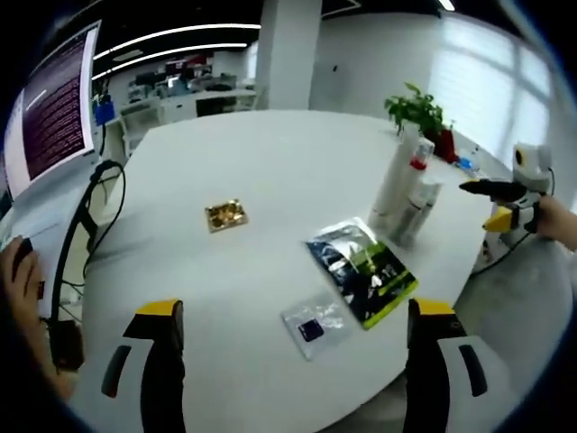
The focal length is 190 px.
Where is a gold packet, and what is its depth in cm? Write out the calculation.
Position in the image: (225, 215)
Opposite edges: (207, 220), (244, 210)
Size in the image = sqrt((244 - 207)**2 + (220 - 210)**2) = 38 px
Real size ~ 6.5 cm
Depth = focal length * real size / size in the image = 190 * 6.5 / 38 = 32.5 cm
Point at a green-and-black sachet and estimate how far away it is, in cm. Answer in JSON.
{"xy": [361, 269], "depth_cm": 24.7}
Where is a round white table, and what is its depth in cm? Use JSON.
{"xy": [270, 161], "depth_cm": 47.2}
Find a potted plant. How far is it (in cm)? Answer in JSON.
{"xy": [417, 110], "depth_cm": 72.4}
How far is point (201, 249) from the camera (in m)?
0.251
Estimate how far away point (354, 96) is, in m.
2.578
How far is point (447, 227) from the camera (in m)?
0.344
